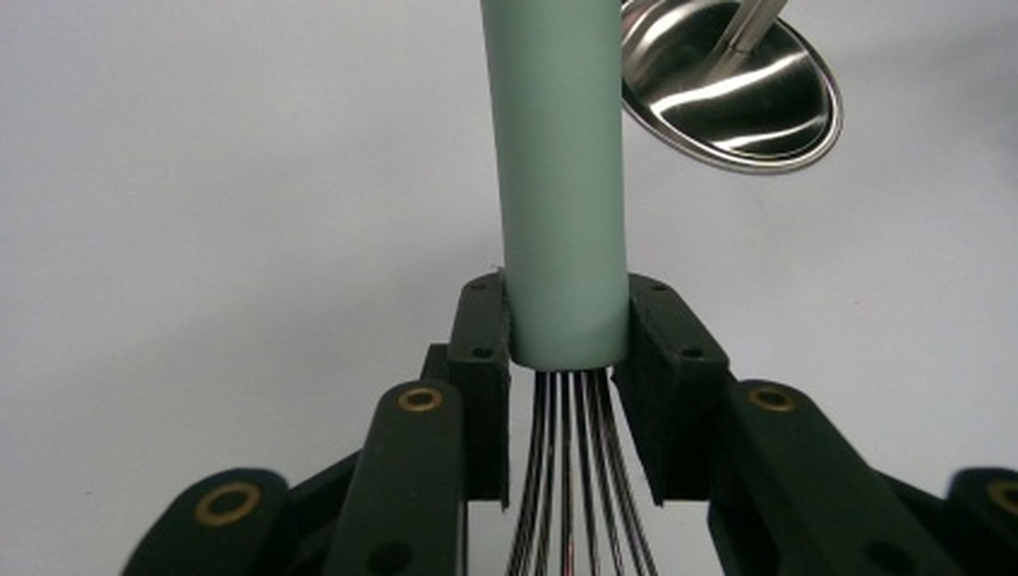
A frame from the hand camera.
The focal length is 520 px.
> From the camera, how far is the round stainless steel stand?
about 27.8cm
